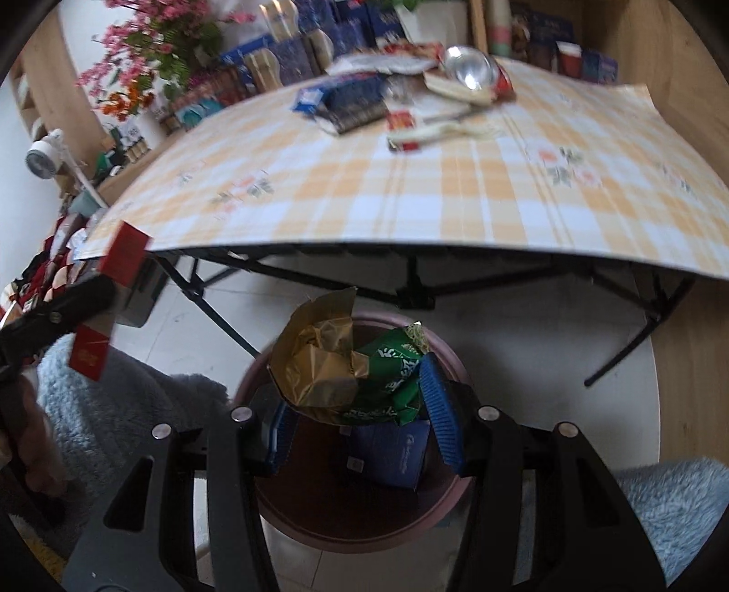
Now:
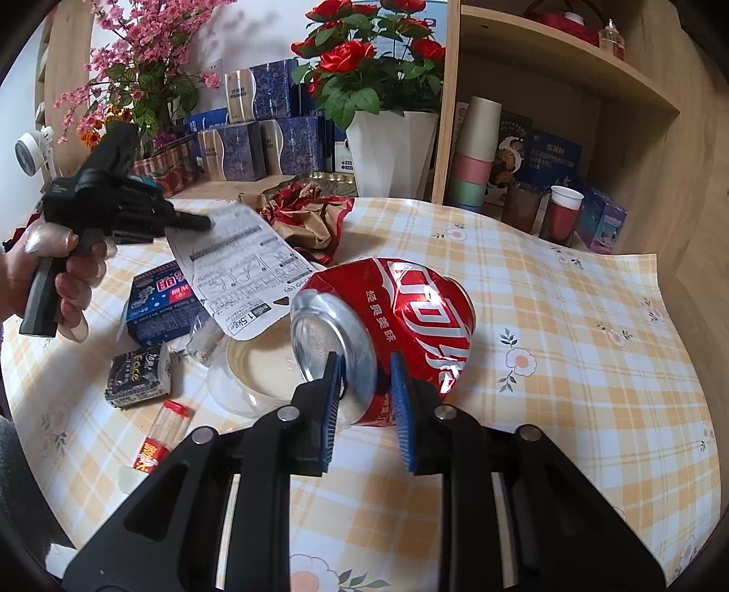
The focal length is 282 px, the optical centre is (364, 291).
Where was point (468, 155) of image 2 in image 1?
[494, 25]
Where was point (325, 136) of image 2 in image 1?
[368, 35]
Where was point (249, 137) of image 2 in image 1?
[303, 46]
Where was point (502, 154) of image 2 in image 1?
[514, 29]
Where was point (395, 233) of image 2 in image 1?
hidden
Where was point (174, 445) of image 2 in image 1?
[412, 129]
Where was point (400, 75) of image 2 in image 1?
out of view
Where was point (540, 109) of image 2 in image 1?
out of view
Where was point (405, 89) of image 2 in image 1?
out of view
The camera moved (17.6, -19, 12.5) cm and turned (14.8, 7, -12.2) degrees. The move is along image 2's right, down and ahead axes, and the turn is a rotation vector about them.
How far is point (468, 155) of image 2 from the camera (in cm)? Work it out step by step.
Match in image 1: (494, 25)
Lens distortion: too large to triangulate
Estimated depth ≈ 39.3 cm
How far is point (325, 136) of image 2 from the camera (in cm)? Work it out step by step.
Match in image 1: (368, 35)
Lens distortion: too large to triangulate
Estimated depth ≈ 63.5 cm
